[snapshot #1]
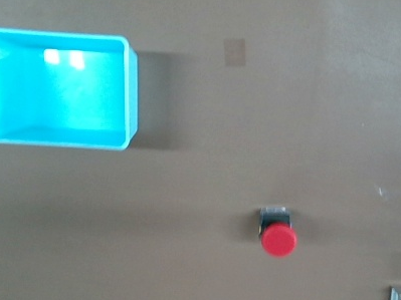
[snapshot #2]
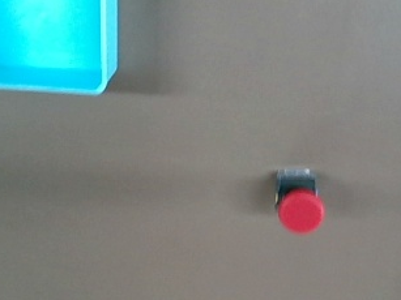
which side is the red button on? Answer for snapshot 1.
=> right
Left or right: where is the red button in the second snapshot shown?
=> right
